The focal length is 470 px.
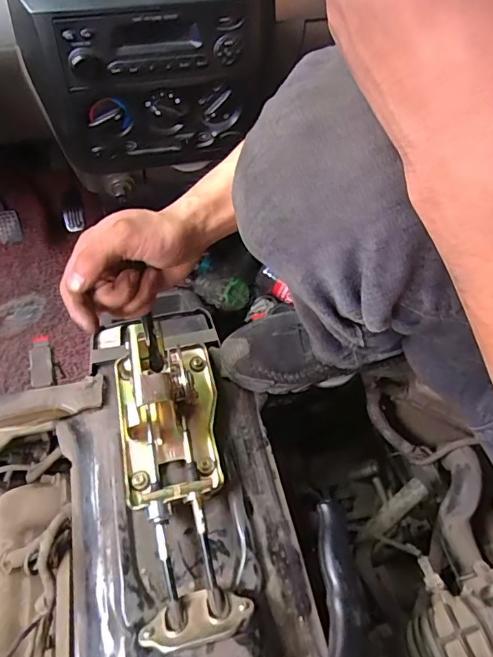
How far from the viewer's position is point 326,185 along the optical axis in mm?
208

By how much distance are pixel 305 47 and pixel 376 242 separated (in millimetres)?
417

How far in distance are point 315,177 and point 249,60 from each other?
0.35 meters

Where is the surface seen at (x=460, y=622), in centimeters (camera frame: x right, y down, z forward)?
(23.4, 31.8, 56.1)

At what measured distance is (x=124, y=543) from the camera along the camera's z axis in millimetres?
510

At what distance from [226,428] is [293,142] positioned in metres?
0.44

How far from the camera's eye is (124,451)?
55.5 centimetres

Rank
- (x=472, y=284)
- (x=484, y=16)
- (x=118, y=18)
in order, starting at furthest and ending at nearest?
(x=118, y=18) > (x=472, y=284) > (x=484, y=16)

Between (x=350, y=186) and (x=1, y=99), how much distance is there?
1.626 feet

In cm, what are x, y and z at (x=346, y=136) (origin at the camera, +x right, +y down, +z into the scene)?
(4.4, -8.5, 20.1)

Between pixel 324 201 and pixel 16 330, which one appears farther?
pixel 16 330

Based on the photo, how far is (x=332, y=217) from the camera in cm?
21.5

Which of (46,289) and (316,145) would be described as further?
(46,289)

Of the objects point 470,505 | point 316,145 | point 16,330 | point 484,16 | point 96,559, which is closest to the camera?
point 484,16

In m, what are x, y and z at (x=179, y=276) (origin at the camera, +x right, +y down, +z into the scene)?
(-0.063, -0.050, 0.430)

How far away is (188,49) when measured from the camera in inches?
17.71

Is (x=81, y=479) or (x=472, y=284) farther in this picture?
(x=81, y=479)

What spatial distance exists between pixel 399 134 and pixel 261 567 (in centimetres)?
47.0

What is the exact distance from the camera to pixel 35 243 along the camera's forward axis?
945 millimetres

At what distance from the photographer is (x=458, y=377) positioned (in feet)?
1.41

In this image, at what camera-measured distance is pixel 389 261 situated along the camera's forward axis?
8.70 inches

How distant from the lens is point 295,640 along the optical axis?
1.599 ft

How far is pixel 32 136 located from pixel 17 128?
0.03 metres
